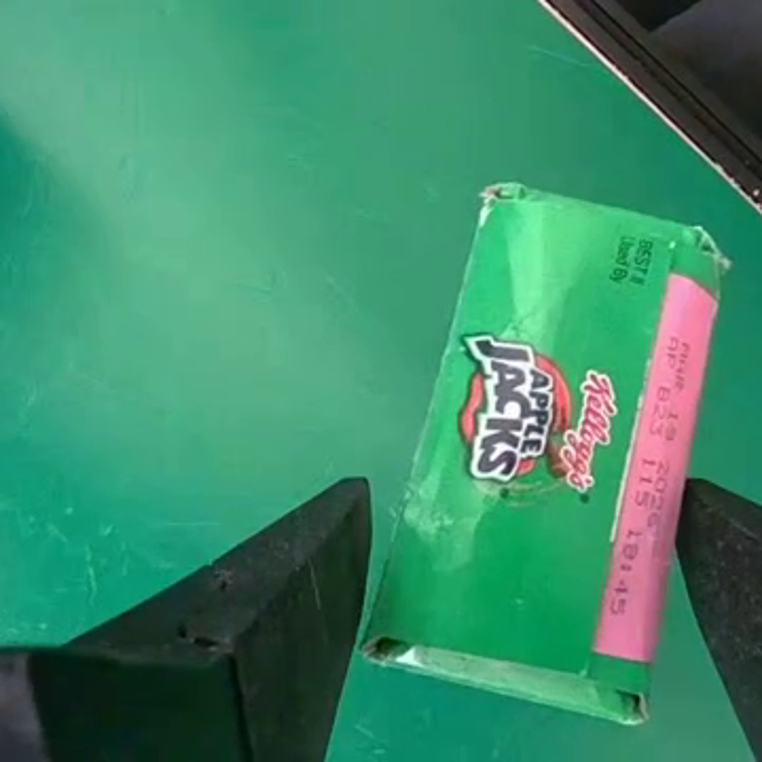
- If the black rail seen at <735, 157> were shoved to the left across the picture, would it head toward the edge or the middle? Format: JSON
- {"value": "the middle"}
- To slide the green cereal carton seen at <553, 432> away from the centre of the photo, which side of it should I push, left or right? Format: JSON
- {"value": "left"}
